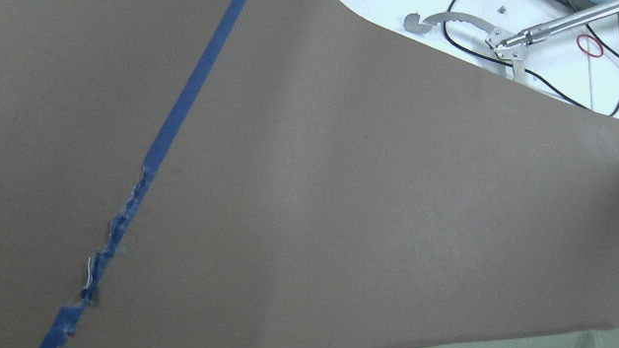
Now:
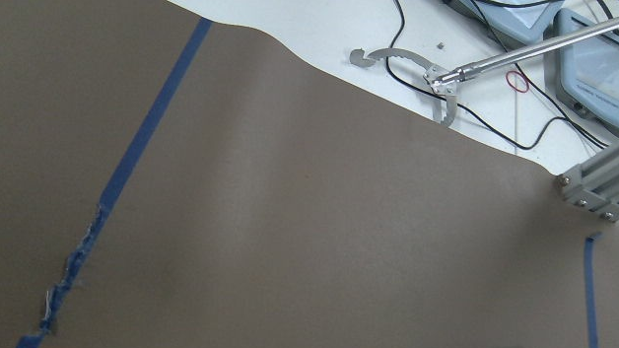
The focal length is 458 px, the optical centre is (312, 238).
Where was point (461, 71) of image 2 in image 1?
[528, 33]
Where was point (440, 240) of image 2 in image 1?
[519, 208]
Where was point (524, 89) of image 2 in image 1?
[598, 53]
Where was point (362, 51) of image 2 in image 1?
[417, 16]
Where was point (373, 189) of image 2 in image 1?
[441, 152]
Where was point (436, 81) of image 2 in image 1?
[500, 45]
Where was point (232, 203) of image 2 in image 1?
[285, 166]
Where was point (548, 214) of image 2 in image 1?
out of view
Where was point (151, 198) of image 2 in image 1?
[198, 160]
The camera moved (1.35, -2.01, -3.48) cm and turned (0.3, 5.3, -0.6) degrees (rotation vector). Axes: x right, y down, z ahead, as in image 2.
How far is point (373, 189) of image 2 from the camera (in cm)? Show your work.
In image 1: (441, 152)
Lens distortion: small
With the camera's turn undone = (441, 152) rotated by (-0.3, -5.3, 0.6) degrees = (397, 157)
Disparity in y = 157 - 189 = -32 px
Pixels from centre = 157 - 238 = -81 px
Depth = (focal length · move down - pixels from centre · move ahead) / disparity = (458 · (-2.01) - (-81) · (-3.48)) / (-32) = (-920.58 - 281.88) / (-32) = -1202.46 / (-32) = 37.6 cm
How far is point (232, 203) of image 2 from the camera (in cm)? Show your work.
In image 1: (285, 166)
Lens distortion: small
With the camera's turn undone = (285, 166) rotated by (-0.3, -5.3, 0.6) degrees = (243, 167)
Disparity in y = 167 - 203 = -36 px
Pixels from centre = 167 - 238 = -71 px
Depth = (focal length · move down - pixels from centre · move ahead) / disparity = (458 · (-2.01) - (-71) · (-3.48)) / (-36) = (-920.58 - 247.08) / (-36) = -1167.66 / (-36) = 32.4 cm
